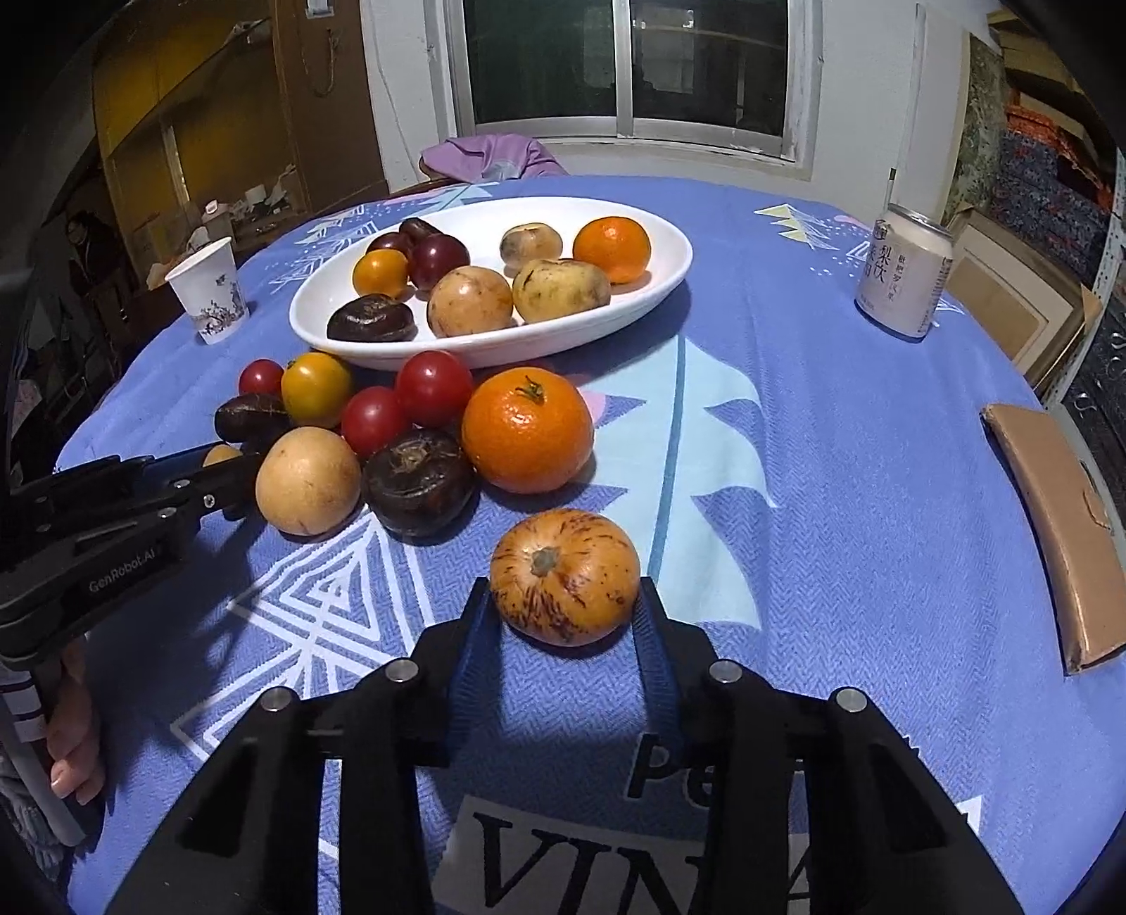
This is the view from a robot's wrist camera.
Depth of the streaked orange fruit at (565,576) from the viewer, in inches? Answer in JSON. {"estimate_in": 4.0}
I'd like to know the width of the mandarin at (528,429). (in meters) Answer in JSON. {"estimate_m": 0.043}
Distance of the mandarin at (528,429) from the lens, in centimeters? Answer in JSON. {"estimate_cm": 13.3}
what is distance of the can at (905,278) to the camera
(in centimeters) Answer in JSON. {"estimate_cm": 20.1}
